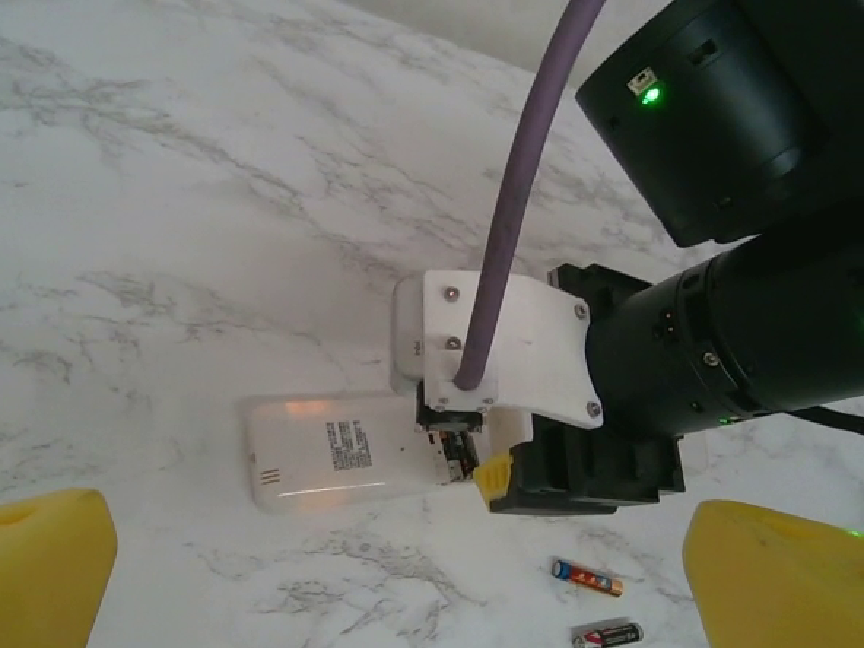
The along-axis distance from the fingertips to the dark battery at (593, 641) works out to 120 mm.
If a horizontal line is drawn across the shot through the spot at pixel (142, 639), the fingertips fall above it.
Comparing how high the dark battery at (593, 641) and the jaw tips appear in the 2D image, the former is lower.
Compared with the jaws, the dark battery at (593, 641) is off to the right.
